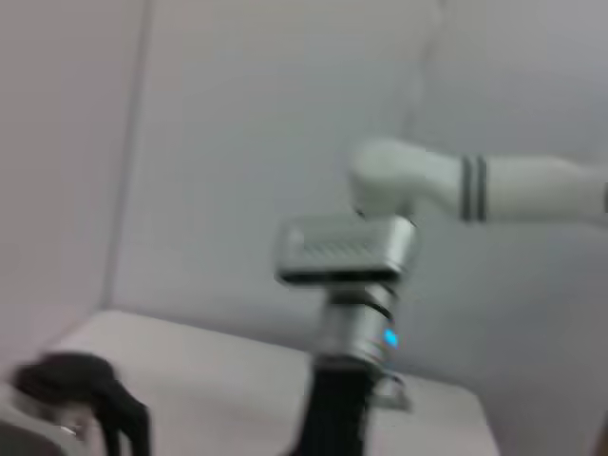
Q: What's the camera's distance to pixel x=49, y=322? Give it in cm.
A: It's roughly 75.9 centimetres from the lens.
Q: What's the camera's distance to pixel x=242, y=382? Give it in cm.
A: 78.3 centimetres.
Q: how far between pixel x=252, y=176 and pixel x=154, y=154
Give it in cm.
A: Around 14.8 centimetres.
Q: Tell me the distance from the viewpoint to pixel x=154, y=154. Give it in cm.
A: It's about 85.9 centimetres away.
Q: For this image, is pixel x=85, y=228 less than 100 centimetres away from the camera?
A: yes
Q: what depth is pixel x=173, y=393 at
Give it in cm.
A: Pixel x=173, y=393 sits about 72.6 centimetres away.
